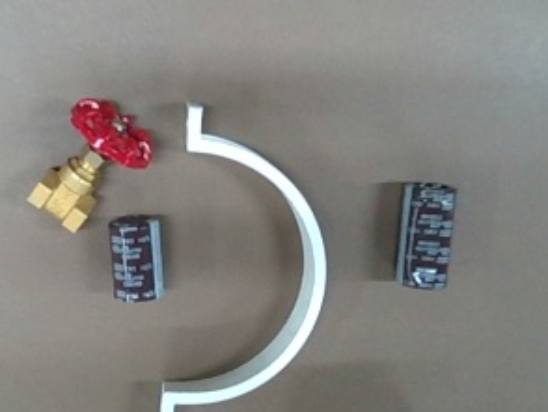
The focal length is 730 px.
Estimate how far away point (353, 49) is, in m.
0.432
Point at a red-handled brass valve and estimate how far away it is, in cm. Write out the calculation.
Location: (110, 133)
Endpoints: (56, 215), (123, 116)
Size in pixels = sqrt((123 - 56)**2 + (215 - 116)**2) = 120 px
Physical size ~ 6.9 cm
Depth = focal length * physical size / size in pixels = 730 * 6.9 / 120 = 42.0 cm
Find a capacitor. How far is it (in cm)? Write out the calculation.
Location: (137, 241)
Endpoints: (133, 215), (140, 300)
Size in pixels = sqrt((140 - 133)**2 + (300 - 215)**2) = 85 px
Physical size ~ 5.0 cm
Depth = focal length * physical size / size in pixels = 730 * 5.0 / 85 = 42.9 cm
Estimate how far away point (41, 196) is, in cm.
41.1
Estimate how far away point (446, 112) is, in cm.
44.3
